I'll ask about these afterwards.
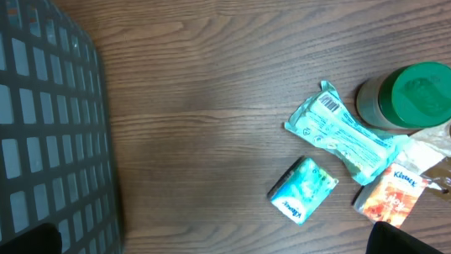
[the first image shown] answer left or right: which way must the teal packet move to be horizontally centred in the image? left
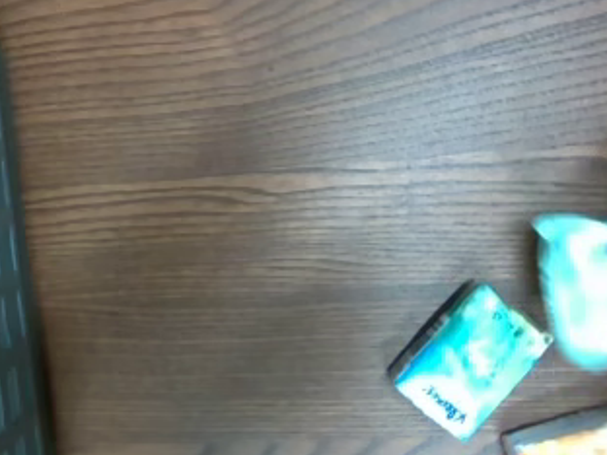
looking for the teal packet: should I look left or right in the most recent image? right
